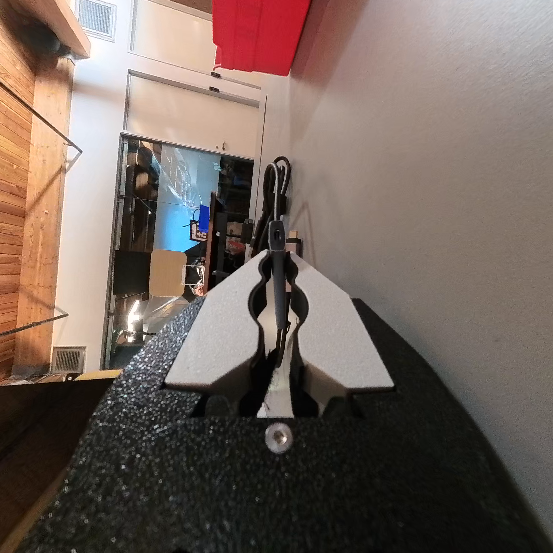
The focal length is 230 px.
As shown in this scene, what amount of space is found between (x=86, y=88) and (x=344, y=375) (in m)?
5.180

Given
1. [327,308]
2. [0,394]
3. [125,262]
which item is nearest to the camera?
[327,308]

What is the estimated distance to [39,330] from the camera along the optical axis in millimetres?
3290

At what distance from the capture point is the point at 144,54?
3.580 meters

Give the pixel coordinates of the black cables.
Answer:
(275, 185)

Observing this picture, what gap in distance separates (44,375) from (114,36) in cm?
509.1

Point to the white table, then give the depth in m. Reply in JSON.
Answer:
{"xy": [433, 209], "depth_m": 0.081}

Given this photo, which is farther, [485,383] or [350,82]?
[350,82]

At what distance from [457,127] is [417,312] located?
6.2 cm

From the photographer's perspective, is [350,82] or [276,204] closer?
[350,82]

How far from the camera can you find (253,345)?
7.5 centimetres

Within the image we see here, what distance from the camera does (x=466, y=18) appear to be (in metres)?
0.075

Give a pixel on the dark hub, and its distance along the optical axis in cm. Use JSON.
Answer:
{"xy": [277, 239], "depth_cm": 12.4}

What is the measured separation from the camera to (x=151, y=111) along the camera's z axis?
365.9 centimetres

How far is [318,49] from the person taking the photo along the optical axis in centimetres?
21.6

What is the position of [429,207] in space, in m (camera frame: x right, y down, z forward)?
(0.055, -0.025, 0.083)

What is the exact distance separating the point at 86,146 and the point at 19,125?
0.677 metres

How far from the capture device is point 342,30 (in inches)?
6.62

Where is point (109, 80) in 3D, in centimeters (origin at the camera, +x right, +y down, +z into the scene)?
(-250.0, -294.0, 347.5)

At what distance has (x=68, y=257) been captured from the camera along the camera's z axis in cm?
341.2
